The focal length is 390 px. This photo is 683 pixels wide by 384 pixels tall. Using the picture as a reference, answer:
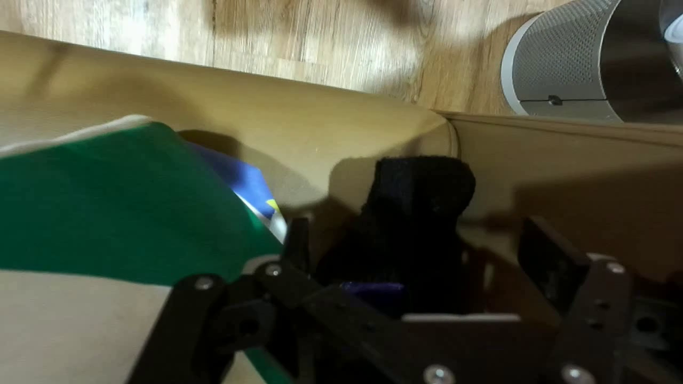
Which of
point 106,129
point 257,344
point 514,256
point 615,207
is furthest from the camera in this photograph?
point 514,256

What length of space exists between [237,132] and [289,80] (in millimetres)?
80

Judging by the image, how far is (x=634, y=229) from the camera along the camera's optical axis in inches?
5.84

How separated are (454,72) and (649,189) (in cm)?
65.8

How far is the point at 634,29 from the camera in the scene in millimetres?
455

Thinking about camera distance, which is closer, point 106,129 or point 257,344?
point 257,344

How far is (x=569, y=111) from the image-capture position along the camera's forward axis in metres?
0.60

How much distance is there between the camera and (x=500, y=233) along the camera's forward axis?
9.67 inches

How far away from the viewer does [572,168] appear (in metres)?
0.19

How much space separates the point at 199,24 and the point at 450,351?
30.19 inches

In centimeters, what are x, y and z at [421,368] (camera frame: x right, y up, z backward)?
(1.4, -3.2, -7.1)

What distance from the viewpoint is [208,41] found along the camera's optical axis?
28.17 inches

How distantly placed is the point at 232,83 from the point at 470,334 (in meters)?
0.29

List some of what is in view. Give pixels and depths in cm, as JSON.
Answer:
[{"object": "tote bag", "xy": [122, 213], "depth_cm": 14.6}, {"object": "black sock", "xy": [413, 213], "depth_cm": 24.8}]

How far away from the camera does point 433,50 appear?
741 millimetres

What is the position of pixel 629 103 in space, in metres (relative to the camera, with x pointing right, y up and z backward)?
(0.354, 0.111, -0.486)

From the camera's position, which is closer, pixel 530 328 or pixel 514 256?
pixel 530 328

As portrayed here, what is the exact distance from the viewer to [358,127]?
1.051 ft
